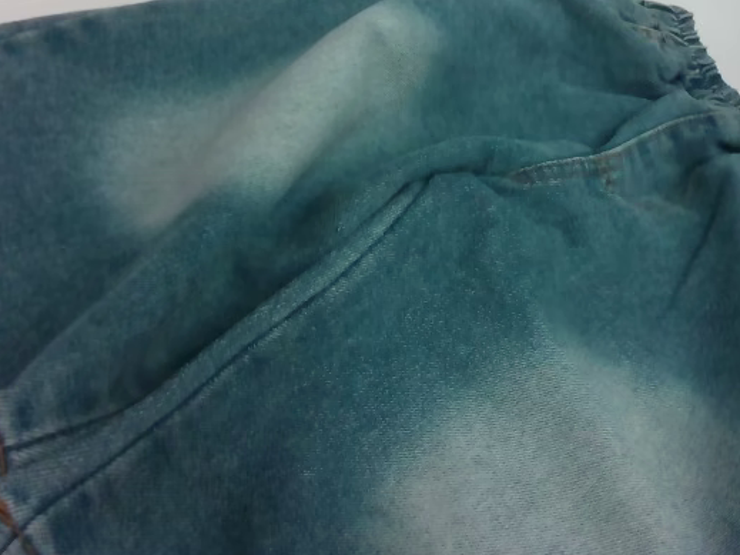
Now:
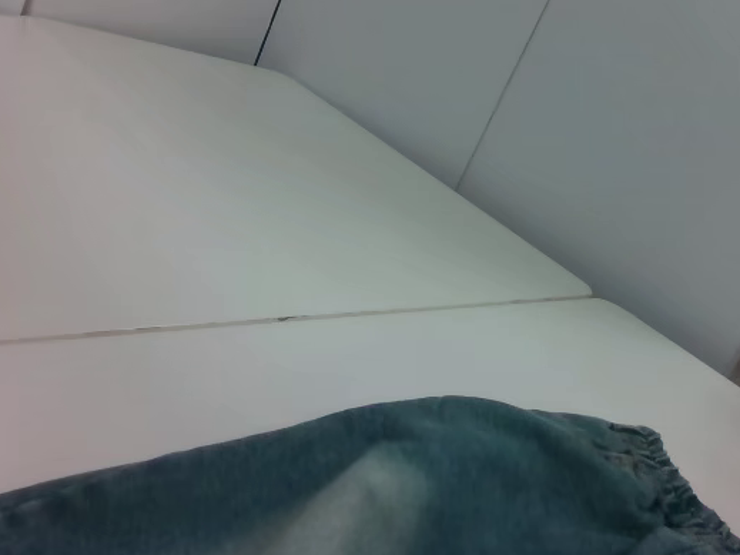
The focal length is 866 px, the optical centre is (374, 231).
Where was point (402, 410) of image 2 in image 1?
out of view
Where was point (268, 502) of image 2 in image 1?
[275, 49]
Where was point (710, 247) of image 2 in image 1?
out of view
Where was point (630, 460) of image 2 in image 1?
[658, 34]
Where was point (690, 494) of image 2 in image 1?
[715, 72]
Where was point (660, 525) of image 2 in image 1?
[679, 91]
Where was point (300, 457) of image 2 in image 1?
[307, 7]
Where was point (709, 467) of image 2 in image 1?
[735, 51]
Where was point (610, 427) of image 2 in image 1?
[641, 3]
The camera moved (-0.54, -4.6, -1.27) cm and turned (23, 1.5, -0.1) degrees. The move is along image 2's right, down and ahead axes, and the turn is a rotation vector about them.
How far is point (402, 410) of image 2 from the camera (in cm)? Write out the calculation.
Same point in image 1: out of view, so can't triangulate
Depth by eye ≈ 44.8 cm
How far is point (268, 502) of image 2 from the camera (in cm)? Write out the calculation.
Same point in image 1: (275, 49)
Lens distortion: small
With the camera's turn undone = (275, 49) rotated by (-23, -1.5, 0.1) degrees = (252, 401)
Parallax in y = 401 - 502 = -101 px
Pixels from centre = 401 - 231 = 170 px
Depth = (focal length * move down - pixels from centre * move ahead) / parallax = (866 * (-4.6) - 170 * (-1.27)) / (-101) = (-3983.6 - (-215.9)) / (-101) = -3767.7 / (-101) = 37.3 cm
